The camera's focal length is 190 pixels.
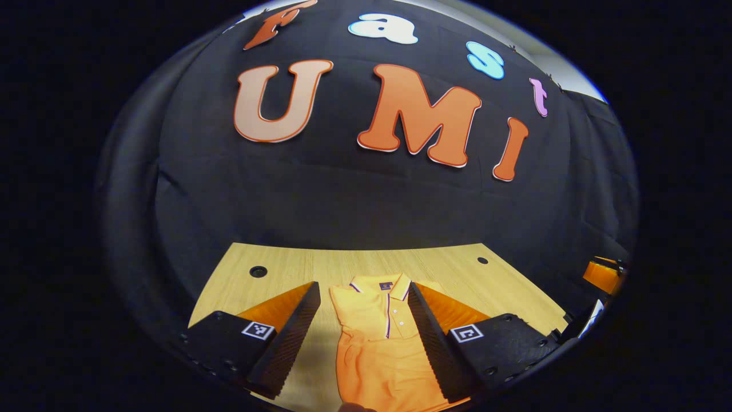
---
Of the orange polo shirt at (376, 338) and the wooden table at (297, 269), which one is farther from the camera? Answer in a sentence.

That's the wooden table.

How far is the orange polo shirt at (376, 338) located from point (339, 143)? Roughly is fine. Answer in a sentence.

My estimate is 56 centimetres.

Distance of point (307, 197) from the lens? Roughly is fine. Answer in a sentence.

The depth is 54 centimetres.

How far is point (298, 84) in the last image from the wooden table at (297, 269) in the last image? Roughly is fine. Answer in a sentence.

I get 61 centimetres.

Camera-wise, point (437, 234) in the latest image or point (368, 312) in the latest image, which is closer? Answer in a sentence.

Point (368, 312) in the latest image is closest.

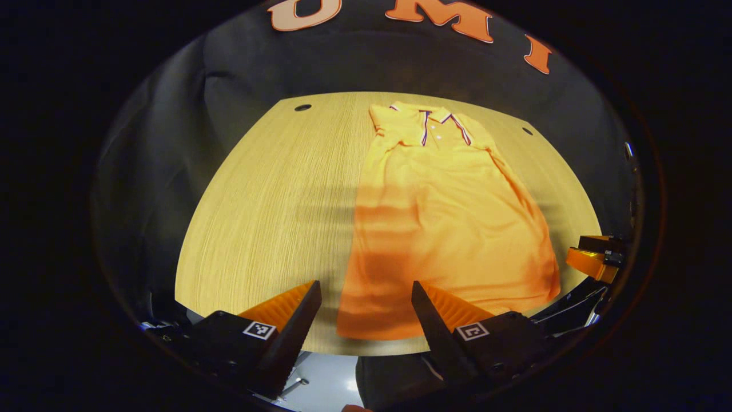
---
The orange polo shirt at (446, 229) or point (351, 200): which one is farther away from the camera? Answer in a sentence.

Point (351, 200) is deeper.

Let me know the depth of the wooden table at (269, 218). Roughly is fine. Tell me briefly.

About 26 centimetres from the camera.

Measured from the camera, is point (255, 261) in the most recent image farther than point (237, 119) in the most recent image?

No

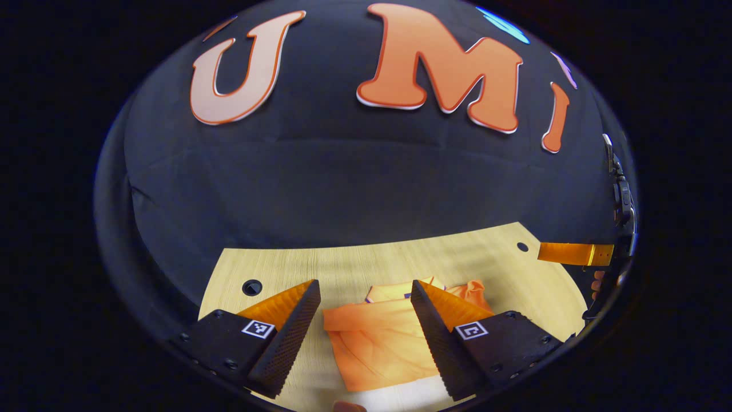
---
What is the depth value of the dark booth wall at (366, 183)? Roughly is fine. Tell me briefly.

35 centimetres or so.

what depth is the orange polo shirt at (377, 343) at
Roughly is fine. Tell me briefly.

Roughly 25 centimetres from the viewpoint.

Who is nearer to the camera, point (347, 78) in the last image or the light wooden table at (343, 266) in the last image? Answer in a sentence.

Point (347, 78) in the last image sits closer.

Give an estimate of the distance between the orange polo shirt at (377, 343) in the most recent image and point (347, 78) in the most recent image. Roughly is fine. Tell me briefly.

roughly 51 centimetres

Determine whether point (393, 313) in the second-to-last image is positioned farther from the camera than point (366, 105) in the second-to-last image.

No

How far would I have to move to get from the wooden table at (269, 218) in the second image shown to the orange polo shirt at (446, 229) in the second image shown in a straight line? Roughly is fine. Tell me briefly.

27 centimetres

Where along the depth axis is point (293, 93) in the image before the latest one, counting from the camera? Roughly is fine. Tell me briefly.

Somewhere near 52 centimetres.

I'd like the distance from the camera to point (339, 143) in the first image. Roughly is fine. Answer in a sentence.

The camera is 48 centimetres from point (339, 143) in the first image.

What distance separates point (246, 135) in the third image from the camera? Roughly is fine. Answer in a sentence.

Its depth is about 24 centimetres.

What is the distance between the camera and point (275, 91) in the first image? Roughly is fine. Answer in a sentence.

Its depth is about 36 centimetres.

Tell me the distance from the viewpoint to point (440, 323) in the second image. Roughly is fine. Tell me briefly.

Estimated at 8 centimetres.

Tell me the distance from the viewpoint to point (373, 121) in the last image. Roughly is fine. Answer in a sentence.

The camera is 27 centimetres from point (373, 121) in the last image.

